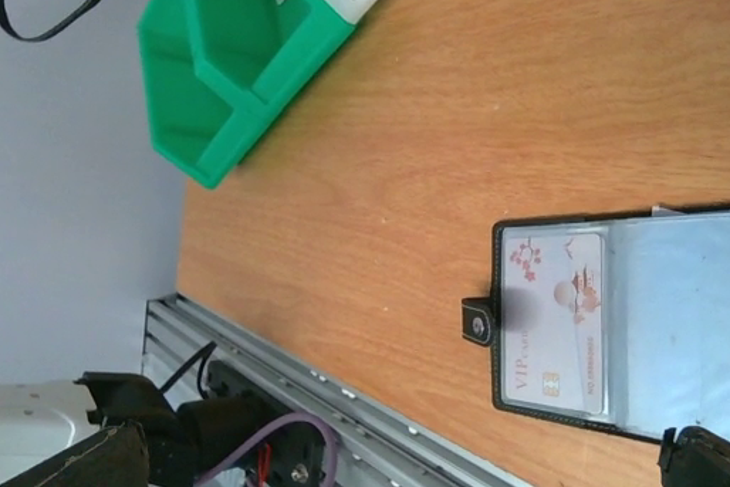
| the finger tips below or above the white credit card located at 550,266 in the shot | below |
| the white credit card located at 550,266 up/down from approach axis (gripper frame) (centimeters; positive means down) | 5.4 |
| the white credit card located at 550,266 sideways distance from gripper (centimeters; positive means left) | -7.4 |
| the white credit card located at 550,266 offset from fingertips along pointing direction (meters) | 0.181 |
